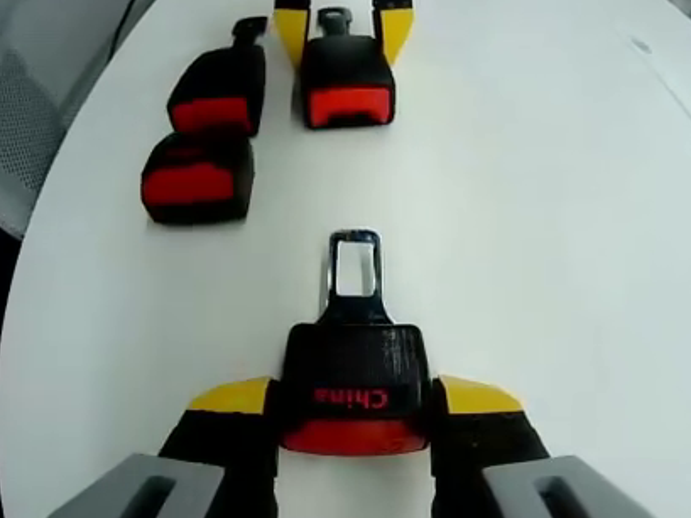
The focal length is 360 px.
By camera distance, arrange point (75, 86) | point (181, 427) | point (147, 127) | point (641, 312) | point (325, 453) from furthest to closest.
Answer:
point (75, 86), point (147, 127), point (641, 312), point (325, 453), point (181, 427)

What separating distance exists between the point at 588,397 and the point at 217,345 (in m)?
0.17

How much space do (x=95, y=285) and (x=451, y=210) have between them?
0.18 m

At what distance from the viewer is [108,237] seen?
0.16m

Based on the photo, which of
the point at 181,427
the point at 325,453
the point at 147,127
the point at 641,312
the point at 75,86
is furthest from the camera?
the point at 75,86

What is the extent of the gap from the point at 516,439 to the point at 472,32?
1.071ft

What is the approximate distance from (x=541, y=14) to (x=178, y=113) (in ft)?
1.34

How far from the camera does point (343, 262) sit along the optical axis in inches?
5.94

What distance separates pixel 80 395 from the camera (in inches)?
4.73

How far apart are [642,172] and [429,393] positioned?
237 mm

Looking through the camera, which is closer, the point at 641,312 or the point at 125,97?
the point at 641,312

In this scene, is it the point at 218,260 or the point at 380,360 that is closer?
the point at 380,360

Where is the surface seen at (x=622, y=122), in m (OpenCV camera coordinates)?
(0.238, -0.110, 0.221)

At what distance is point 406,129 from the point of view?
19.8cm

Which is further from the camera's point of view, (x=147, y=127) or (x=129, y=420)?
(x=147, y=127)

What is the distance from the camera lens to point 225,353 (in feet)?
0.45

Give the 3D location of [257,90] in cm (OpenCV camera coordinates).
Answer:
(-4.8, -9.2, 17.7)

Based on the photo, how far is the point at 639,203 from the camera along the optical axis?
0.589 feet

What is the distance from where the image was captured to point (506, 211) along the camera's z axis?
0.564 feet

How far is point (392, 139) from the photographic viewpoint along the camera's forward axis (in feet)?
0.64

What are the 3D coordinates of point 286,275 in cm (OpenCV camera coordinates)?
(-2.5, 0.7, 15.3)

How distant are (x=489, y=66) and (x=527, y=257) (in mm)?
175

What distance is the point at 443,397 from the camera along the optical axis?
3.77 inches
